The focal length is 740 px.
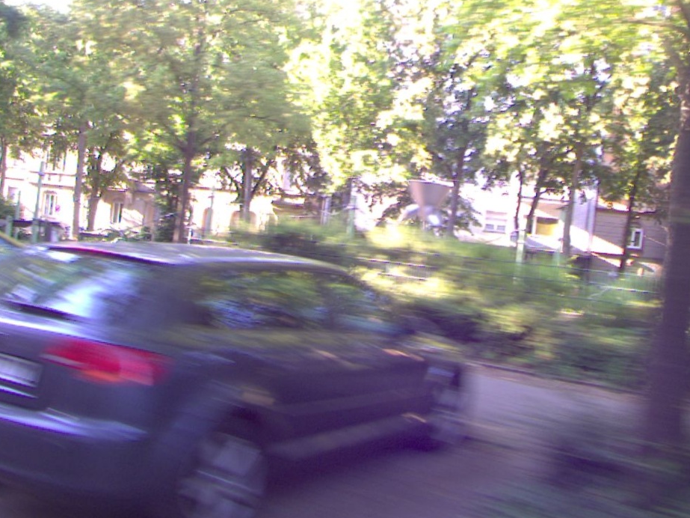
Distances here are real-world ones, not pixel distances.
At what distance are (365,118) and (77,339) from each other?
2730 centimetres

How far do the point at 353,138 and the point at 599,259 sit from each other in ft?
83.0

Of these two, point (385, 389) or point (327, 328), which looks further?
point (385, 389)

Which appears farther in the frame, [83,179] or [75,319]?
[83,179]

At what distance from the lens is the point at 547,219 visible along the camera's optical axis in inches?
2110

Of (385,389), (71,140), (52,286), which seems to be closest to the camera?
(52,286)

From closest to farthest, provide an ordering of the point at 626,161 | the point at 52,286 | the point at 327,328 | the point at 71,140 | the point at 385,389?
the point at 52,286 < the point at 327,328 < the point at 385,389 < the point at 626,161 < the point at 71,140

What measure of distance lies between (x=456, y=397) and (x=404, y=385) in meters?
0.94

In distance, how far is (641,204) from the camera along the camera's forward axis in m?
44.7

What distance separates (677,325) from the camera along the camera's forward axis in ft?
13.2

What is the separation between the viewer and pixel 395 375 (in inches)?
195

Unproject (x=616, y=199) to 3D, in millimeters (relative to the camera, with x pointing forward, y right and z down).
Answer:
(42537, 16085, -3385)

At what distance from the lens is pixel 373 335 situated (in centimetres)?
488

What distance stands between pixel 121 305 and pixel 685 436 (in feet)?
10.2

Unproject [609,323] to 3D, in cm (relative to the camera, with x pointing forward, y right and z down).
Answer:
(1026, 379, 88)

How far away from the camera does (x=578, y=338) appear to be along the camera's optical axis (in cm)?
985

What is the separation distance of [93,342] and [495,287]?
28.5 ft

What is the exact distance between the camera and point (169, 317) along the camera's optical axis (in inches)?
138

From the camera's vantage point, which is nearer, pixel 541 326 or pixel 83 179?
pixel 541 326

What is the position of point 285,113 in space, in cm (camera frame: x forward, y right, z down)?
(1883, -147, -350)

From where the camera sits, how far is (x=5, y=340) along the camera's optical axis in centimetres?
348

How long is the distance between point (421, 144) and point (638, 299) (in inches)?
1036

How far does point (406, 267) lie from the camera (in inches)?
481
